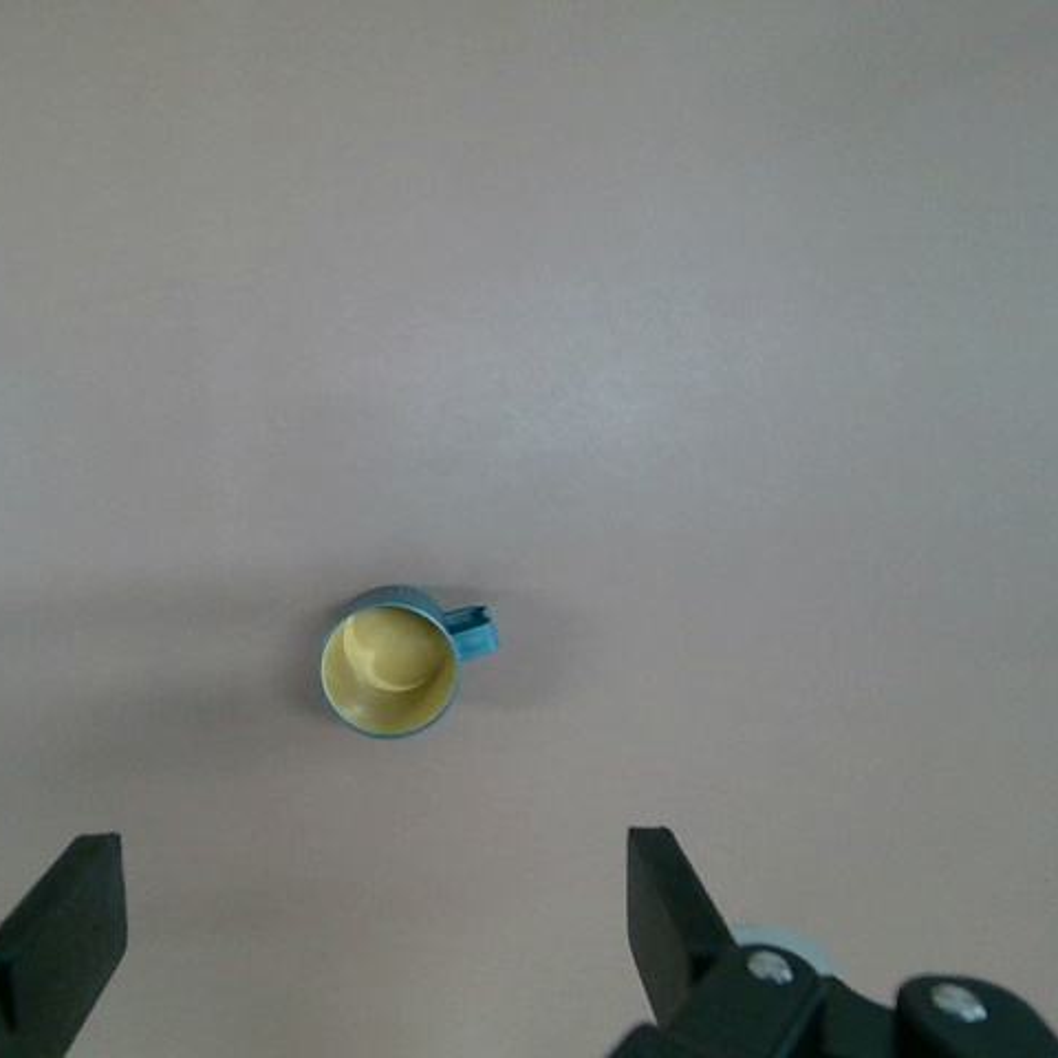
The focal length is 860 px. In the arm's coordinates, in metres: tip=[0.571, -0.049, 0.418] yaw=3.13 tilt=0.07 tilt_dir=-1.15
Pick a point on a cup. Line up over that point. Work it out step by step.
Cup: at (386, 666)
Spot straight below the gripper: (429, 584)
Offset right in the image ≈ -0.029 m
Offset up in the image ≈ -0.054 m
Image right, in the arm's axes = (cos(yaw), sin(yaw)) = (cos(3.13), sin(3.13)) = (-1.000, 0.012)
Image up, in the arm's axes = (-sin(yaw), cos(yaw)) = (-0.012, -1.000)
Move = offset right × image right + offset up × image up = -0.029 × (-1.000, 0.012) + (-0.054) × (-0.012, -1.000) = (0.030, 0.054) m
Goal = tip + move = (0.571, -0.049) + (0.030, 0.054) = (0.601, 0.005) m
Distance to move = √(0.030² + 0.054²) = 0.062 m
Lined up already (within 0.02 m)? 0.062 ≥ 0.02, so no
